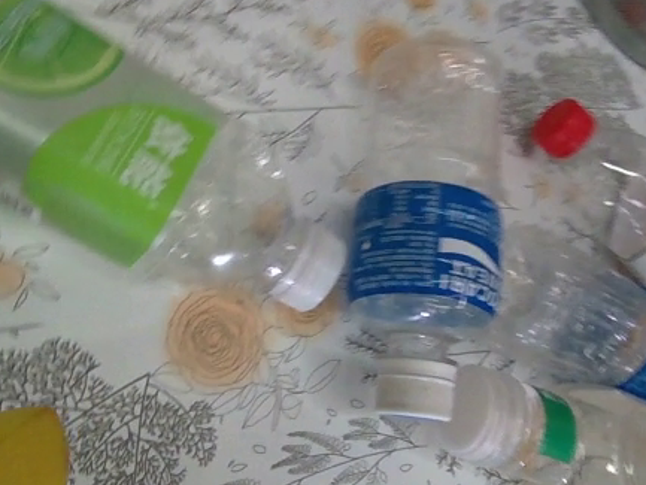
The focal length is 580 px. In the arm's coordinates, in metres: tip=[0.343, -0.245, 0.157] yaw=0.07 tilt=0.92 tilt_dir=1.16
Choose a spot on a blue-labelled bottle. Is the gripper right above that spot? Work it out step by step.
Blue-labelled bottle: pixel (427, 246)
Where the gripper would land: (149, 425)
Error right in the picture ≈ 0.083 m
Error up in the picture ≈ 0.062 m
Picture right, in the arm's axes = (cos(yaw), sin(yaw)) = (cos(0.07), sin(0.07)) = (0.998, 0.070)
Picture up, in the arm's axes = (-sin(yaw), cos(yaw)) = (-0.070, 0.998)
Move = error right · picture right + error up · picture up = 0.083 · (0.998, 0.070) + 0.062 · (-0.070, 0.998) = (0.078, 0.068) m
Target = tip + move = (0.343, -0.245) + (0.078, 0.068) = (0.421, -0.177) m
Length of the move = √(0.078² + 0.068²) = 0.103 m
Lined up (within 0.02 m)? 0.103 ≥ 0.02, so no
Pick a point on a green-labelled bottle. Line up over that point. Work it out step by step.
Green-labelled bottle: pixel (84, 142)
Where the gripper would land: (149, 425)
Error right in the picture ≈ -0.039 m
Error up in the picture ≈ 0.077 m
Picture right, in the arm's axes = (cos(yaw), sin(yaw)) = (cos(0.07), sin(0.07)) = (0.998, 0.070)
Picture up, in the arm's axes = (-sin(yaw), cos(yaw)) = (-0.070, 0.998)
Move = error right · picture right + error up · picture up = -0.039 · (0.998, 0.070) + 0.077 · (-0.070, 0.998) = (-0.044, 0.074) m
Target = tip + move = (0.343, -0.245) + (-0.044, 0.074) = (0.299, -0.171) m
Length of the move = √((-0.044)² + 0.074²) = 0.086 m
Already lined up (within 0.02 m)? 0.086 ≥ 0.02, so no
